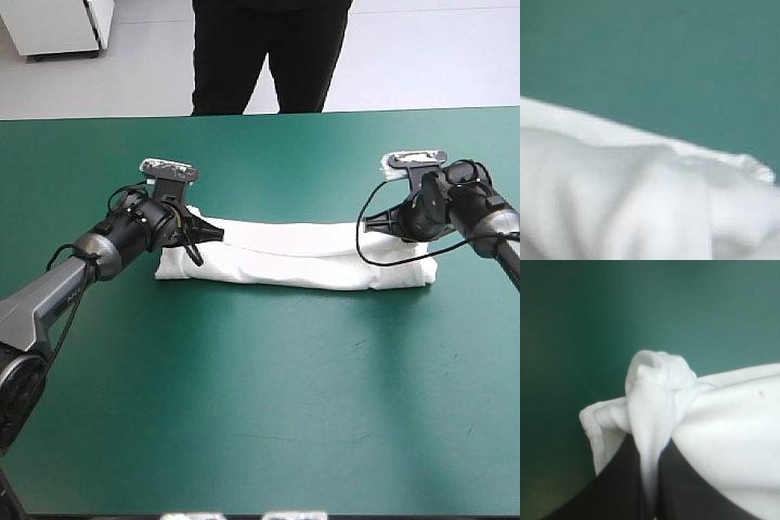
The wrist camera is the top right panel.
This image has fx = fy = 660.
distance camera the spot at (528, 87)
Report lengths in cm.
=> 19.2 cm
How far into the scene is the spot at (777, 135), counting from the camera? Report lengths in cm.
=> 19.3 cm
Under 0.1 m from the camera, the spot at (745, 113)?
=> No
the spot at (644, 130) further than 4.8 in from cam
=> Yes
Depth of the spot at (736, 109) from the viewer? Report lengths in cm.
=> 19.3 cm
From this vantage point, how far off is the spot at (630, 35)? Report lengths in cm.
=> 19.5 cm
